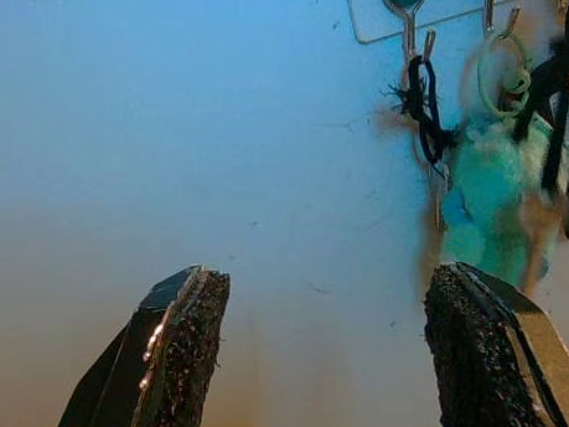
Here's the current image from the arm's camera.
The camera sees the spot at pixel (195, 180) at a depth of 0.20 metres.
The spot at pixel (170, 385) and the spot at pixel (487, 294) sit about 0.06 metres from each other.
Between the spot at pixel (327, 140) and the spot at pixel (432, 294), the one closer to the camera is the spot at pixel (432, 294).
The photo places the spot at pixel (268, 99) at a depth of 0.21 metres.
